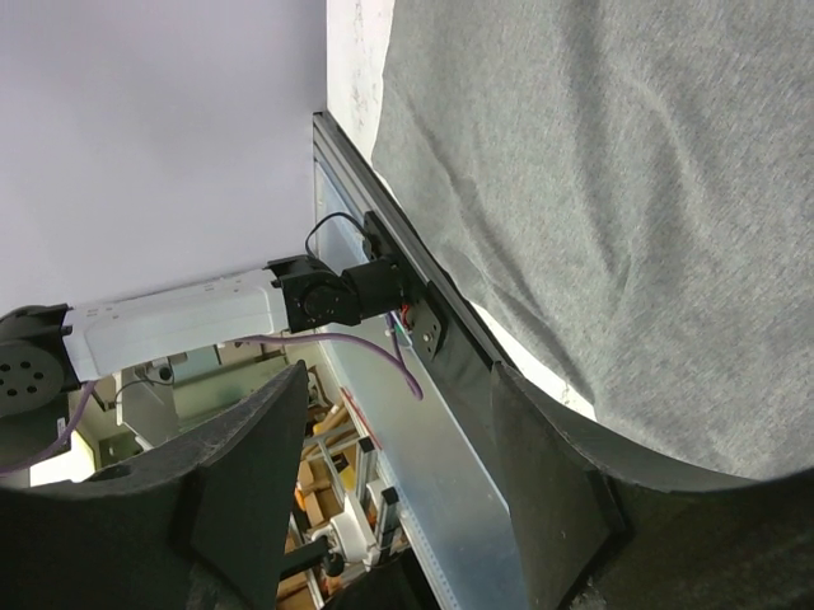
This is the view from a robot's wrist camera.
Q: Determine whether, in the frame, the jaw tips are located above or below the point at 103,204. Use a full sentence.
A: The jaw tips appear below the point at 103,204 in the frame.
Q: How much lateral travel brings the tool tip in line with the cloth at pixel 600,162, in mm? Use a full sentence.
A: Centering the tool tip on the cloth at pixel 600,162 calls for a sideways translation of 114 mm to the right.
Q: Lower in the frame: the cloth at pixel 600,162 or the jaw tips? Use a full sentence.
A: In the frame, the jaw tips appear lower than the cloth at pixel 600,162.
